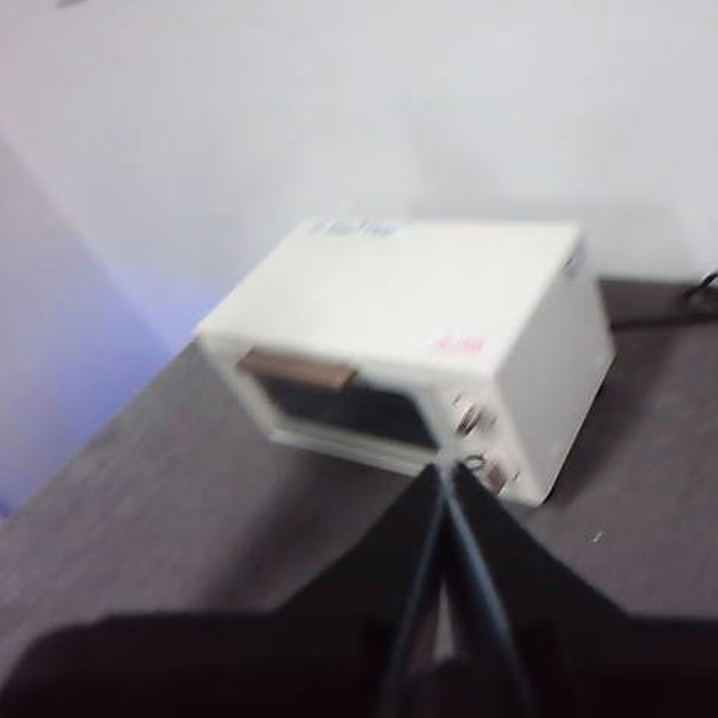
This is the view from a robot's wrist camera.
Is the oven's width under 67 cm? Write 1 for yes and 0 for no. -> 1
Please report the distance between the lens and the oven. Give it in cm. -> 57.9 cm
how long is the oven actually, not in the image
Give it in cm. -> 40.4 cm
